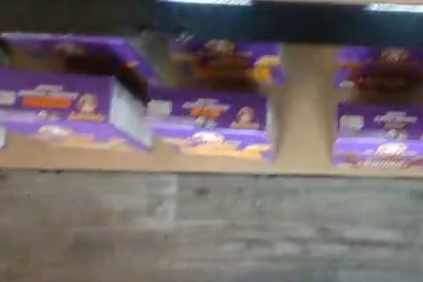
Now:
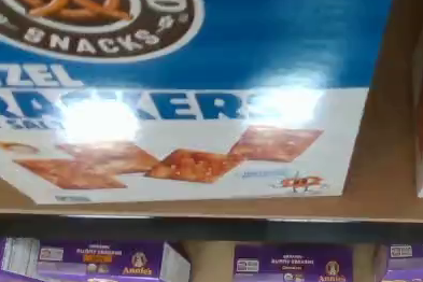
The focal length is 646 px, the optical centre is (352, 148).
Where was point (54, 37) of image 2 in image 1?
out of view
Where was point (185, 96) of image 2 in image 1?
out of view
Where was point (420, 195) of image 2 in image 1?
out of view
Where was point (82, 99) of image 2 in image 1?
out of view
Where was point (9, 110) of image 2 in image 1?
out of view
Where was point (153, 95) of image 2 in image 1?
out of view
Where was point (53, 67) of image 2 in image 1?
out of view
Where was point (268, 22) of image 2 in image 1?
out of view
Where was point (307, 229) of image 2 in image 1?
out of view
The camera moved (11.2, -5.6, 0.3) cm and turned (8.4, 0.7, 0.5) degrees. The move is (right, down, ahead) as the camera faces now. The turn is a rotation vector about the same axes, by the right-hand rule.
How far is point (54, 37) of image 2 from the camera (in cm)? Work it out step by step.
In image 1: out of view, so can't triangulate
Depth by eye ≈ 15.8 cm
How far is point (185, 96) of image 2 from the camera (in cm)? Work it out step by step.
In image 1: out of view, so can't triangulate
Depth by eye ≈ 18.9 cm
